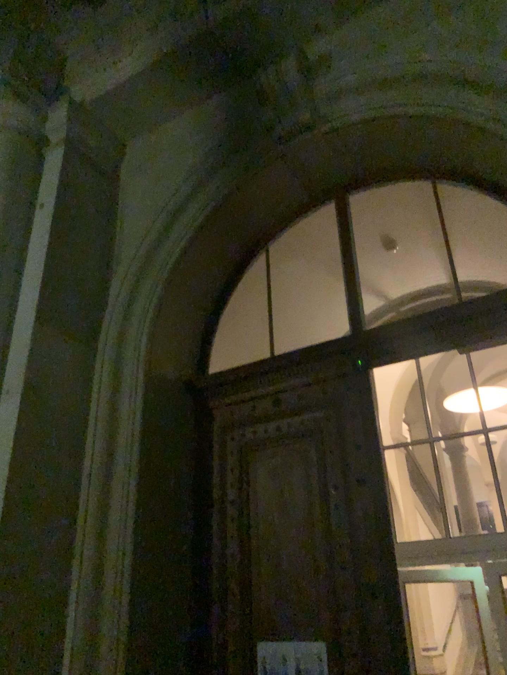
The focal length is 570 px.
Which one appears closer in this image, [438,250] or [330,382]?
[330,382]

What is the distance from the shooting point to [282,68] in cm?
370

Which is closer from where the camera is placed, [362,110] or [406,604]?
[406,604]

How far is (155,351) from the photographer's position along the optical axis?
3785mm

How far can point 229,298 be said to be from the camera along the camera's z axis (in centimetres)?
465

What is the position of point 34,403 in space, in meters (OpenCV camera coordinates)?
(-1.28, 0.43, 3.32)

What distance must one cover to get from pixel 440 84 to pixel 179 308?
2150 mm

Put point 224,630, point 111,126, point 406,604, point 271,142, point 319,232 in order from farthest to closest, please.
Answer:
point 319,232 > point 111,126 > point 271,142 > point 224,630 > point 406,604

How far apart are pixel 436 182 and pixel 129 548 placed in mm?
2949

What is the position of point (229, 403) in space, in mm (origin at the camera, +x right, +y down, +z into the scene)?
(-153, 495, 3840)

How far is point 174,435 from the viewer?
12.3 feet

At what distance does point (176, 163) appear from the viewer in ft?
13.7

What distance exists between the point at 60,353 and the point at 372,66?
261 centimetres

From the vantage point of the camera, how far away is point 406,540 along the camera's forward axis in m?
2.91

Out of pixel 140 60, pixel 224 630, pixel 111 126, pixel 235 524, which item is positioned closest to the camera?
pixel 224 630

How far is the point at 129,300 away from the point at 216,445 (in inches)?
45.6

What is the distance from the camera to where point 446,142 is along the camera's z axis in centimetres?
328

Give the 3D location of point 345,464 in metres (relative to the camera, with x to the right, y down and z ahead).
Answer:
(0.54, 0.77, 3.25)

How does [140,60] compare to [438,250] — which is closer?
[140,60]

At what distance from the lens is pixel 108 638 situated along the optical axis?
292cm

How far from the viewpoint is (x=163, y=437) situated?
3664mm

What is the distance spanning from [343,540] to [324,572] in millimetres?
201

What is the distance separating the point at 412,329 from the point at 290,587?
1.62 metres
